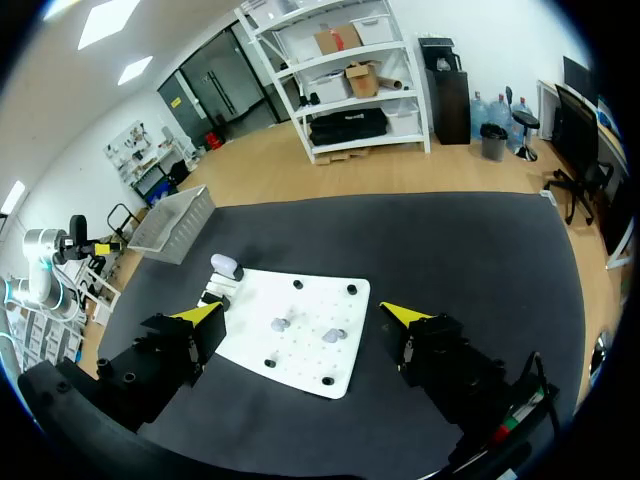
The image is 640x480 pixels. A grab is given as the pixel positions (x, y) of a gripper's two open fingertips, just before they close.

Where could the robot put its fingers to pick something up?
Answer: [[327, 327], [342, 347]]

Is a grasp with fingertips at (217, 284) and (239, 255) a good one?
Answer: Yes

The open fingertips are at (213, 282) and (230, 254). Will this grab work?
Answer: Yes

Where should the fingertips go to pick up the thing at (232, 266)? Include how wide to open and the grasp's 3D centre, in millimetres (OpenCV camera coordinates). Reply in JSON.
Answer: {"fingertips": [[223, 281], [236, 259]], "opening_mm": 47, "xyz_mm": [-138, 67, 358]}

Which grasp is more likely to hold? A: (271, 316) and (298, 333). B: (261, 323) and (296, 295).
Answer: A

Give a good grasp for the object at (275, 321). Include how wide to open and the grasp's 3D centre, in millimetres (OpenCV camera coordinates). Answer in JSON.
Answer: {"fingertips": [[278, 339], [286, 314]], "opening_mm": 37, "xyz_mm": [-34, 127, 264]}

